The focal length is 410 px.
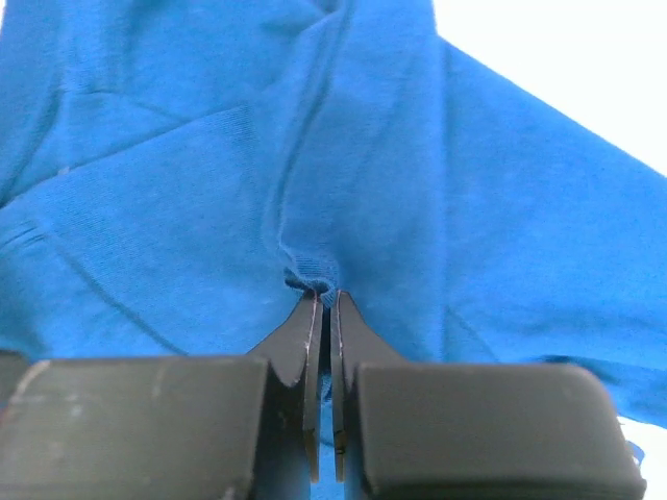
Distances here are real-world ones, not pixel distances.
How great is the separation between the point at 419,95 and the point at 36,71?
0.134 m

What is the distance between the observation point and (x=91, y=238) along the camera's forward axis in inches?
5.70

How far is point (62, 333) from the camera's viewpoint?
5.86 inches

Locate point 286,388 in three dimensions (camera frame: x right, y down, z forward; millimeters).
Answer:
(-5, 14, 43)

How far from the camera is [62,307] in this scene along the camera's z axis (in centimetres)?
14.8

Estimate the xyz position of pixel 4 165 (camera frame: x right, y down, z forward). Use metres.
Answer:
(-0.119, -0.030, 0.145)

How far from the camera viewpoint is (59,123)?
14.4 centimetres

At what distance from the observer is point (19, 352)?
0.492ft

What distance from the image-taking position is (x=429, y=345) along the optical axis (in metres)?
0.145

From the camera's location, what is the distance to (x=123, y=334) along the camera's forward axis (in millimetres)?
150

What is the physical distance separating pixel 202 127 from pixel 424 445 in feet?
0.454

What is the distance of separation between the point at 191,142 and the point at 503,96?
112 millimetres

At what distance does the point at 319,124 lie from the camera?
14.0 centimetres

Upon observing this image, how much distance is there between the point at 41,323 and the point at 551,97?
0.208 meters

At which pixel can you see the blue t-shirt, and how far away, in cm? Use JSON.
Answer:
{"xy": [188, 156], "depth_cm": 14.4}
